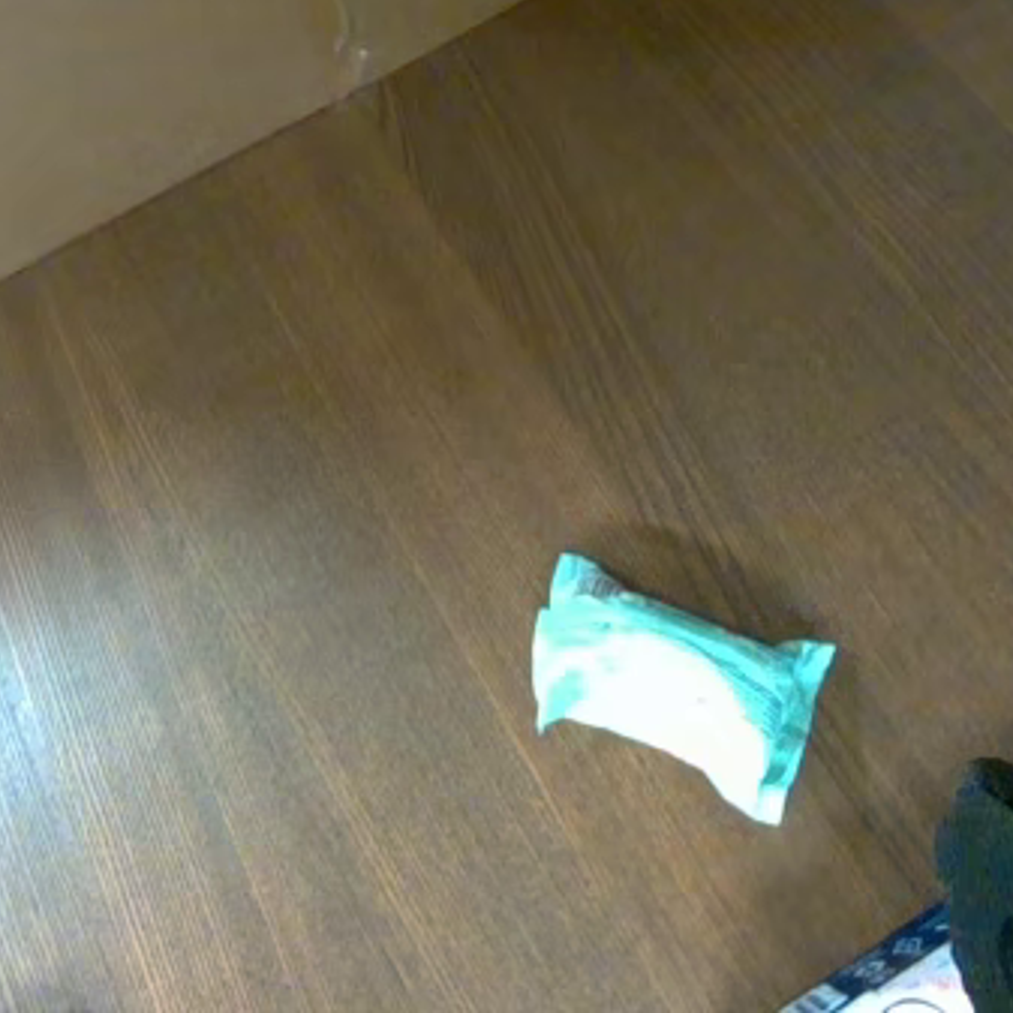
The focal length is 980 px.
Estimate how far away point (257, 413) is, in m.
0.491
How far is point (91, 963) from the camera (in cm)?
41.1
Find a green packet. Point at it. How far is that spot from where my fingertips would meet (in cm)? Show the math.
Where the fingertips would meet: pixel (461, 819), depth ≈ 9.5 cm
Green packet: pixel (653, 677), depth ≈ 38.8 cm
Forward = object depth − fingertip depth = 38.8 − 9.5 = 29.3 cm
Right of the fingertips ≈ 7.3 cm
Down from the fingertips ≈ 4.7 cm
Straight-line distance = √(forward² + right² + down²) = √(29.3² + 7.3² + 4.7²) = 30.6 cm
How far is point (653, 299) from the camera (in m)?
0.489
